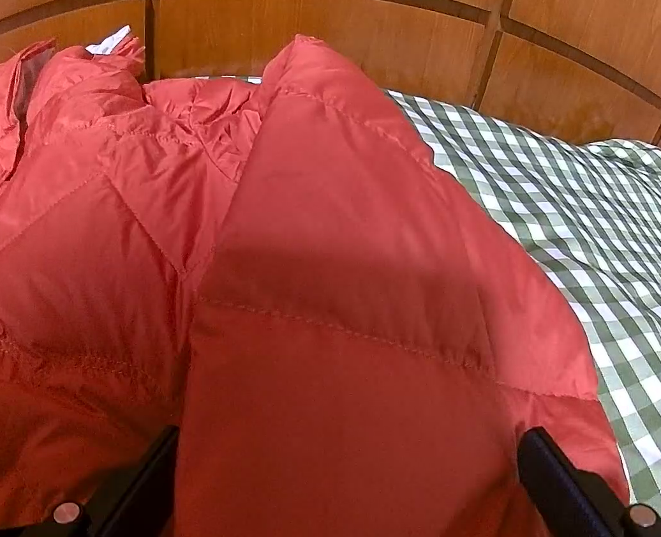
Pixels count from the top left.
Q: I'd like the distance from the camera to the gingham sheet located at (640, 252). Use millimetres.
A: 295 mm
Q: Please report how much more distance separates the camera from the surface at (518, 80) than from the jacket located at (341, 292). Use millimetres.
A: 387 mm
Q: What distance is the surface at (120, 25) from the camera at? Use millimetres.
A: 376 mm
